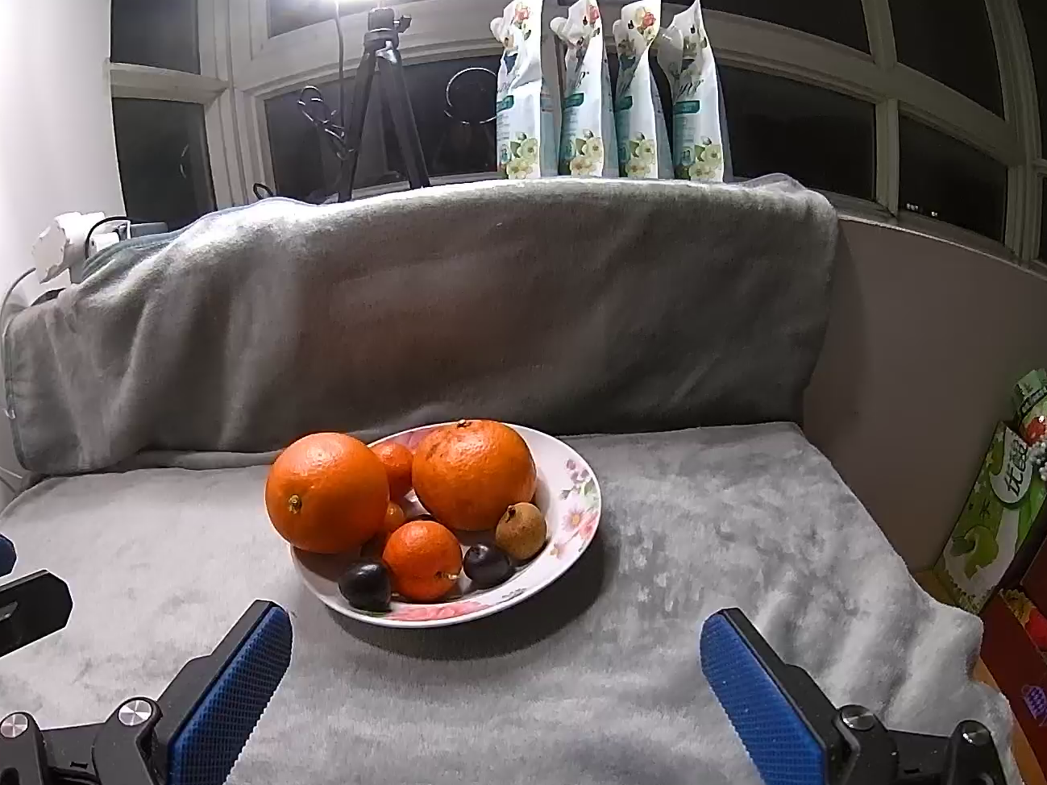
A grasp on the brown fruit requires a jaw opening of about 2.7cm.
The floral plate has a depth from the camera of 25.6cm.
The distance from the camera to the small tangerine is 23.8cm.
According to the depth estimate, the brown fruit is 25.6cm from the camera.
